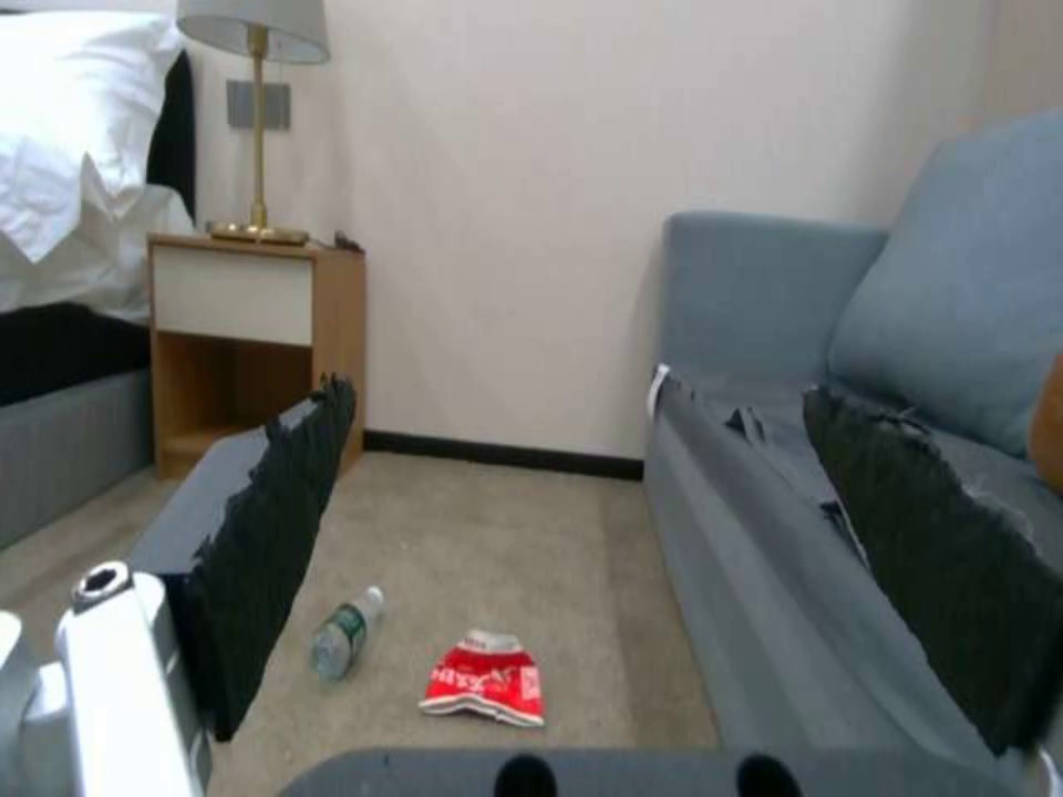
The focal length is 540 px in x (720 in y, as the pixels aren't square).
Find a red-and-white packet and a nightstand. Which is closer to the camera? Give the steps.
Red-and-white packet: pixel (485, 676), depth ~ 77.6 cm
Nightstand: pixel (253, 319), depth ~ 123.4 cm
Comparison: 77.6 < 123.4
Answer: red-and-white packet
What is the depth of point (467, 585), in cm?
102.8
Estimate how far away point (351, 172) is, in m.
1.519
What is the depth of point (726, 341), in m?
1.338
